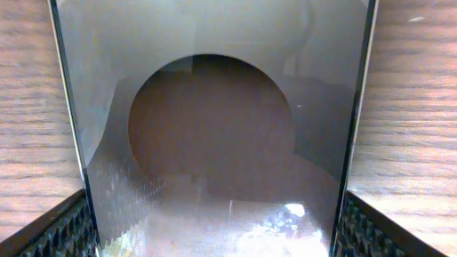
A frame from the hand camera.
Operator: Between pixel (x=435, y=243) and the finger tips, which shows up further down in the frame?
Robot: Pixel (x=435, y=243)
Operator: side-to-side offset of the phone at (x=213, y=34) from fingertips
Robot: Left: 1 mm
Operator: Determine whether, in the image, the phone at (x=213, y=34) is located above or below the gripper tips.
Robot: Above
